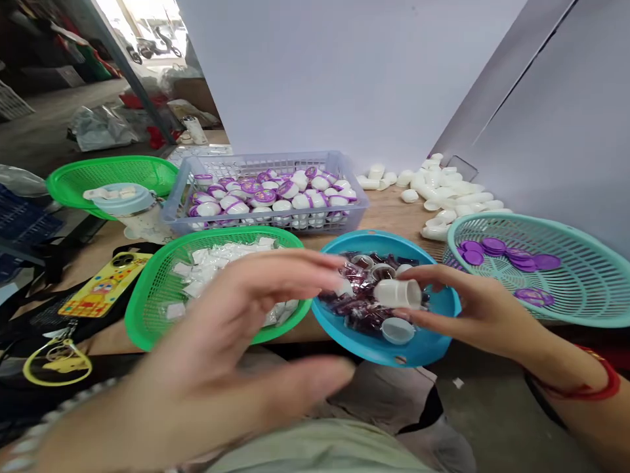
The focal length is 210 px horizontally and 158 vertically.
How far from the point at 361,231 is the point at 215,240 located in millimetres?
298

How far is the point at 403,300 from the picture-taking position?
21.7 cm

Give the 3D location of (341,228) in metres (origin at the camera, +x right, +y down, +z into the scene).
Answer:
(0.065, -0.027, 0.516)

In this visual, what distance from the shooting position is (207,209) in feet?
1.374

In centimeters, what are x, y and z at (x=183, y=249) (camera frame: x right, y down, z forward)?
(-25.3, 3.4, 38.8)

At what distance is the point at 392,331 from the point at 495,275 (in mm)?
332

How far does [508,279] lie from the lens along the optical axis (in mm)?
458

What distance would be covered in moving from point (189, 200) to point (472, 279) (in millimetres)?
567

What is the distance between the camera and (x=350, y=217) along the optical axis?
48.6 cm

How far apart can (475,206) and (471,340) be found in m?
0.562

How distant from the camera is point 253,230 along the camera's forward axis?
0.421m

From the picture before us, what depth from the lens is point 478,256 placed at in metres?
0.488

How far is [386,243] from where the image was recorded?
416 millimetres

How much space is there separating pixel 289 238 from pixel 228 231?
0.131 metres

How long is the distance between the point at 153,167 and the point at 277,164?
388 millimetres

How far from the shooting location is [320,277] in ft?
0.269

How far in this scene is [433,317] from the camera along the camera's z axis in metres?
0.199

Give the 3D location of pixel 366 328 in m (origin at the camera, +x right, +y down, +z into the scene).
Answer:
(0.083, 0.199, 0.335)
